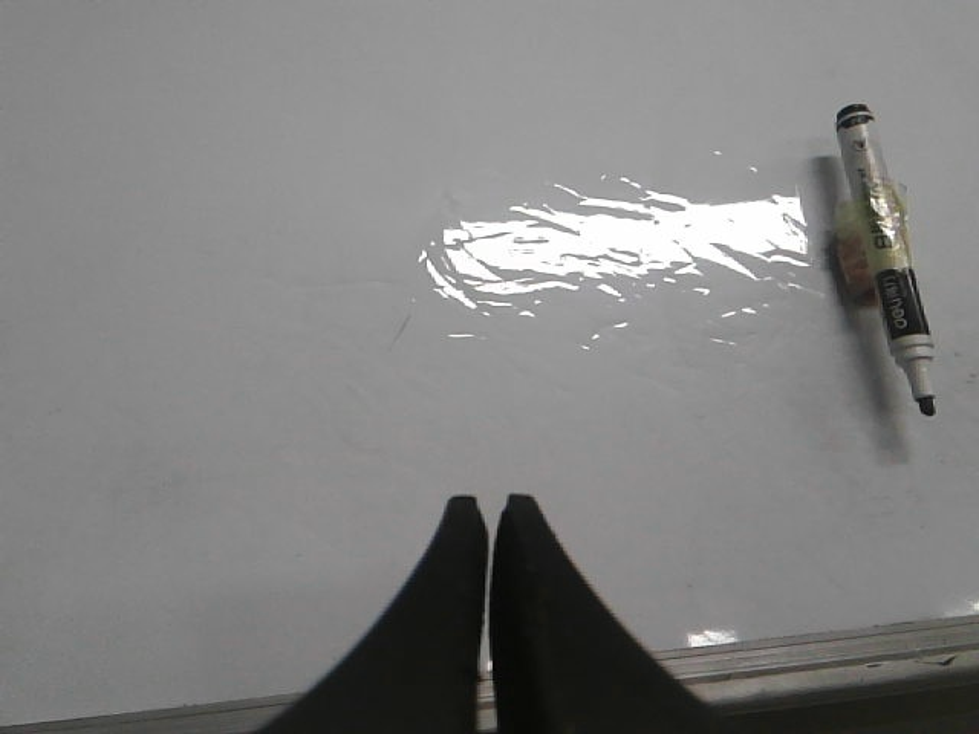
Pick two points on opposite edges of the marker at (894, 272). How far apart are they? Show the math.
Physical span ≈ 12.5 cm
Edges: (853, 104), (930, 414)
Span in the image = sqrt((930 - 853)^2 + (414 - 104)^2) = 319 px
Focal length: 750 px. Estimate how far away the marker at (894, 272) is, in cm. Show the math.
Distance from the camera = focal length * physical span / span in the image = 750 * 12.5 / 319 = 29.4 cm
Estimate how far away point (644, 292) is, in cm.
32.0
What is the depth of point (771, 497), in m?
0.290
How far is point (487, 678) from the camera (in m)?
0.101
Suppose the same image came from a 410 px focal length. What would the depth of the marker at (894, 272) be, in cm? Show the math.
Distance from the camera = focal length * physical span / span in the image = 410 * 12.5 / 319 = 16.1 cm
